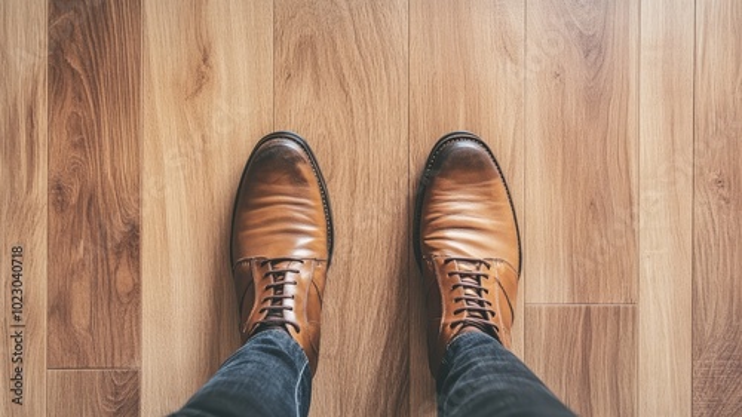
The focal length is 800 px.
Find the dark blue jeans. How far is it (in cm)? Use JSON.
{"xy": [291, 380], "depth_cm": 75.8}
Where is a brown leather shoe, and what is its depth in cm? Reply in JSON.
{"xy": [466, 245], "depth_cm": 88.2}
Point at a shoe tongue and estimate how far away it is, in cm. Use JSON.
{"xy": [474, 293], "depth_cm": 86.3}
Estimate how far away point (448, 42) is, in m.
0.86
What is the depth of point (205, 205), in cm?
86.9
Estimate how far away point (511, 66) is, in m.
0.86
